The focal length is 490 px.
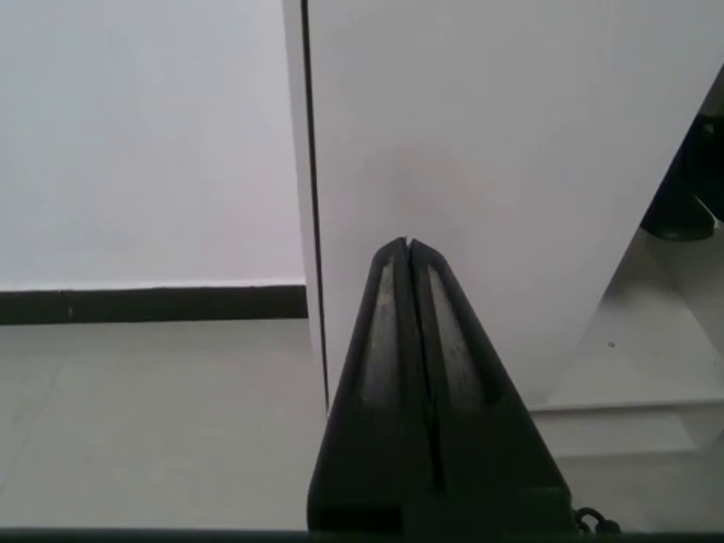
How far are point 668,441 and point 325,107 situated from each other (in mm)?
677

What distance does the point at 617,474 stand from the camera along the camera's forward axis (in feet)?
2.188

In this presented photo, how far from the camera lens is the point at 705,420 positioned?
0.646m

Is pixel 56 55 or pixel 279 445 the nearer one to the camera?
pixel 56 55

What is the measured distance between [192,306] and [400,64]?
0.626m

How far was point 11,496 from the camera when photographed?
0.632 m

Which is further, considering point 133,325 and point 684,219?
point 133,325

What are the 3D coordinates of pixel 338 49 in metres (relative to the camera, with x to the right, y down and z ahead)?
(-0.013, -0.120, 0.267)

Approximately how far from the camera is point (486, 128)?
310 mm

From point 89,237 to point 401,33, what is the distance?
612mm

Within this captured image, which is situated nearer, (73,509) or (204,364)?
(73,509)

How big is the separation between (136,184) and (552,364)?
1.828 feet

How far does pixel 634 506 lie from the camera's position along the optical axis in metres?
0.639

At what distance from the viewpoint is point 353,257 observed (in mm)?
371

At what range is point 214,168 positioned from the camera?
25.36 inches

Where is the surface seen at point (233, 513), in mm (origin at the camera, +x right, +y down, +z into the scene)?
(-162, 305, 619)

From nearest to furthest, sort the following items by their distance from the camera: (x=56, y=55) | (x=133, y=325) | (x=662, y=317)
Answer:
(x=56, y=55) → (x=662, y=317) → (x=133, y=325)

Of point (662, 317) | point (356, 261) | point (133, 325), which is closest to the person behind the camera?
point (356, 261)

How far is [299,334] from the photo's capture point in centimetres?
81.0

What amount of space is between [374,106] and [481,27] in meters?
0.071

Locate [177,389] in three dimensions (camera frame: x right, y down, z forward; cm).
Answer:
(-27.5, 17.6, 73.6)

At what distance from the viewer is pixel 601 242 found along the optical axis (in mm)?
385

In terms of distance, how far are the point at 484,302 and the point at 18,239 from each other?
66.4cm
